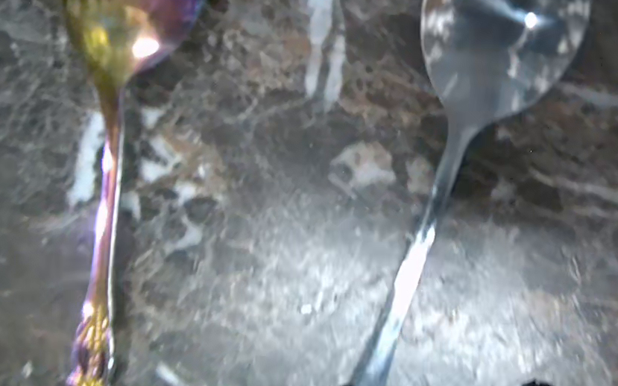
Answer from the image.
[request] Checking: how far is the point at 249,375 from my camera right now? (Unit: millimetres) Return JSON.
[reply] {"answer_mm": 158}
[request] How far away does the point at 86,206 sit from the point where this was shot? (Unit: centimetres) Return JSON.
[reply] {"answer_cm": 16}
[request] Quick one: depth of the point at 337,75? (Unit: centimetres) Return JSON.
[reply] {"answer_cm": 12}
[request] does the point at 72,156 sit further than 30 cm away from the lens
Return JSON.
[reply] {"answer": false}
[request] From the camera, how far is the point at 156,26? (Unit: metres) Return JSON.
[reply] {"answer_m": 0.12}
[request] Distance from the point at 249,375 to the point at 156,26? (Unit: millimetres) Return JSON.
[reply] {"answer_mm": 93}
